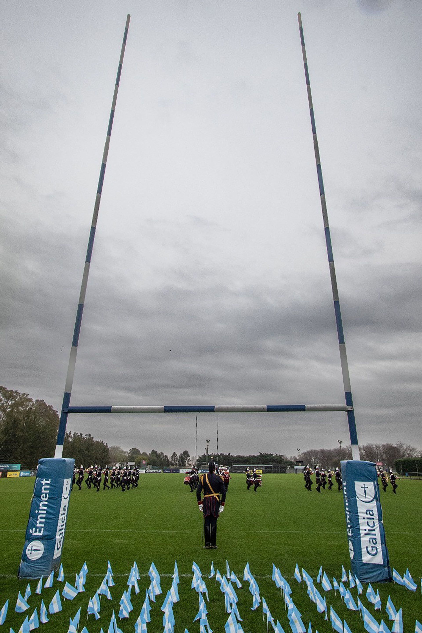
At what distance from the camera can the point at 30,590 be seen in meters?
5.87

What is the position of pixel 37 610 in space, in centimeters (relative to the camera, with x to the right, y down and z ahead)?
(-244, 413, 523)

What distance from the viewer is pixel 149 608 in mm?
4758

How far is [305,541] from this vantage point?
9414 millimetres

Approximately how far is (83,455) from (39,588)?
75.0m

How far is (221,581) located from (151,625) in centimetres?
130

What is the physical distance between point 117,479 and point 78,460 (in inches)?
1922

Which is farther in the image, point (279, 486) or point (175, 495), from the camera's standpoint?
point (279, 486)

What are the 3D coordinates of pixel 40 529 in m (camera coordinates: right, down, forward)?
(-3.07, 3.83, 6.68)

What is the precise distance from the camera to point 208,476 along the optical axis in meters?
8.99

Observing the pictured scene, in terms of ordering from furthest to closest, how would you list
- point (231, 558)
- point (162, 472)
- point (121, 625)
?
1. point (162, 472)
2. point (231, 558)
3. point (121, 625)

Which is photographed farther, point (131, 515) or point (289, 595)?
point (131, 515)

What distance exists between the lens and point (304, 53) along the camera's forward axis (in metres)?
11.4

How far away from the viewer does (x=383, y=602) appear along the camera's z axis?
5.55 m

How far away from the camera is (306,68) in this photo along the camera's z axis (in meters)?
11.2

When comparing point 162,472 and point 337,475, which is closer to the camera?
point 337,475

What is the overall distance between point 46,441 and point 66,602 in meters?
64.5

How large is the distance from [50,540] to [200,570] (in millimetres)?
2740

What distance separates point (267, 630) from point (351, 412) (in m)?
4.15

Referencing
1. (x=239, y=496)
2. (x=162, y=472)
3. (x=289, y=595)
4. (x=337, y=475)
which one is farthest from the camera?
(x=162, y=472)

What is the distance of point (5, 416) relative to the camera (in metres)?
59.8

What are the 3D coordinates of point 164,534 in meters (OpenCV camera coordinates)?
(-1.27, 5.97, 10.16)

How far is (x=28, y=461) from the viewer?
200 ft
